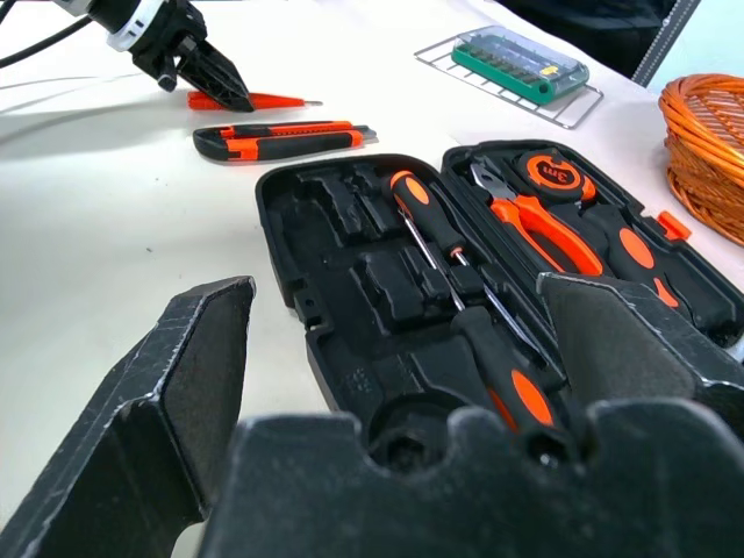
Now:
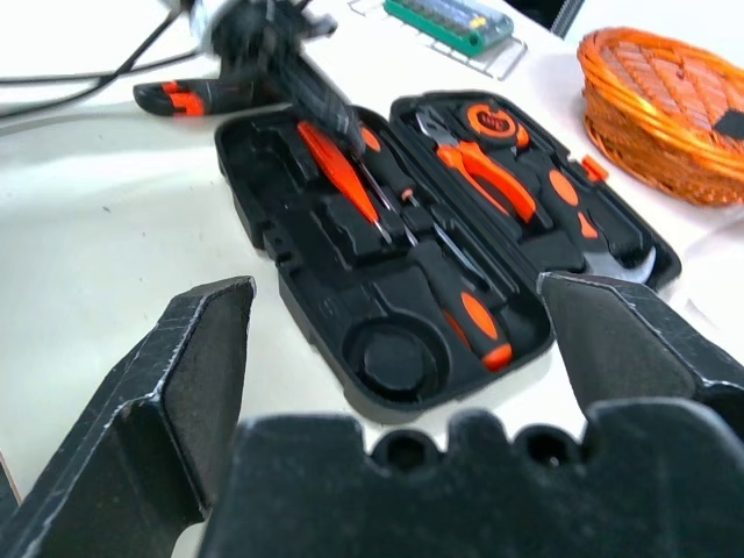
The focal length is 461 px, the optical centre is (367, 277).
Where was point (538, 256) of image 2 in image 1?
hidden
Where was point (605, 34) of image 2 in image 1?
[692, 81]
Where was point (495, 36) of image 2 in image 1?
[568, 84]
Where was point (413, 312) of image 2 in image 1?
[452, 389]
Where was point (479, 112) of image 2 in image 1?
[540, 162]
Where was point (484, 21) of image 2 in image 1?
[556, 69]
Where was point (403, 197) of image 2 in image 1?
[452, 255]
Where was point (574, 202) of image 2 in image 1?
[649, 265]
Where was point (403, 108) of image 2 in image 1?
[457, 159]
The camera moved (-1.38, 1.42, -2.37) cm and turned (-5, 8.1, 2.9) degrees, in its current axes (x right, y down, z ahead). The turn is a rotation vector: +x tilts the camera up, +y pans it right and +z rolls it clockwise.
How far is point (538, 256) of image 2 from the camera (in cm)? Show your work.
Match in image 1: hidden, so can't triangulate
Estimated depth: about 30.6 cm
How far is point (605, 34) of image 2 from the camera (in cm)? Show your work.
Match in image 1: (692, 81)
Lens distortion: small
Without the rotation = (692, 81) rotated by (5, -8.1, -2.9) degrees = (603, 36)
Parallax in x = 603 - 605 = -2 px, too small to triangulate
Estimated depth: about 50.1 cm
